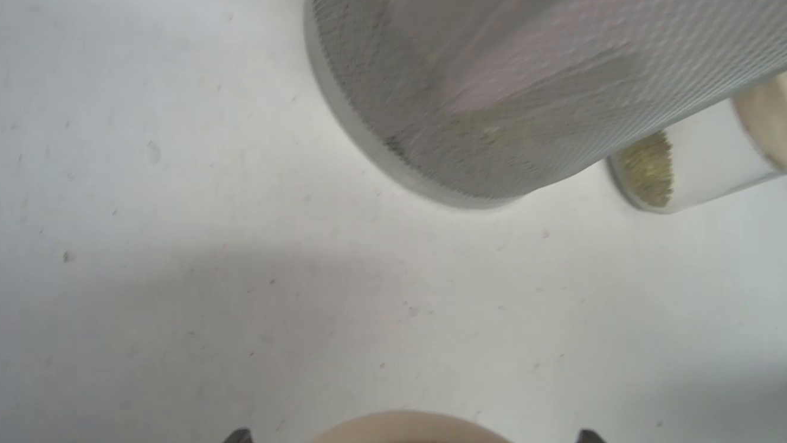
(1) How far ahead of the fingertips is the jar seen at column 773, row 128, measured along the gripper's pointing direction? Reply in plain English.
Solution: Along the tool axis, the jar seen at column 773, row 128 sits beyond the tool tip by 155 millimetres.
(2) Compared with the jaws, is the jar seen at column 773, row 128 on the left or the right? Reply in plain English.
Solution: In this image, the jar seen at column 773, row 128 sits on the gripper's right.
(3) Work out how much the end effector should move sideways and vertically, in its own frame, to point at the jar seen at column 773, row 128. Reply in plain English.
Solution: The sideways and vertical offset from the gripper's axis to the jar seen at column 773, row 128 is 214 millimetres to the right and 30 millimetres up.
